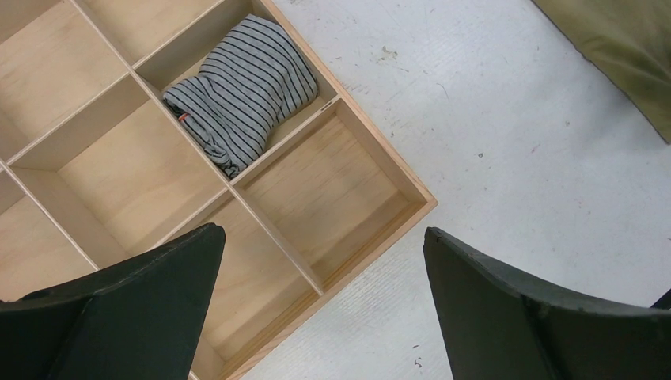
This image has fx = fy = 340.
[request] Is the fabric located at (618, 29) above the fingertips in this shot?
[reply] Yes.
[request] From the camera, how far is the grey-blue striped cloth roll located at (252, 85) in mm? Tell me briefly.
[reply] Maybe 254 millimeters.
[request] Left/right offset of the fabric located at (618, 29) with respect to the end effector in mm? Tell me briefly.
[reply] About 279 millimeters to the right.
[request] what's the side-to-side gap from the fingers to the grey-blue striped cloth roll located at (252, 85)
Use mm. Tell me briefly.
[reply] It comes to 57 millimeters to the left.
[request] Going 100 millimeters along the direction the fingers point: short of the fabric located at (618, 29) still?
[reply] yes
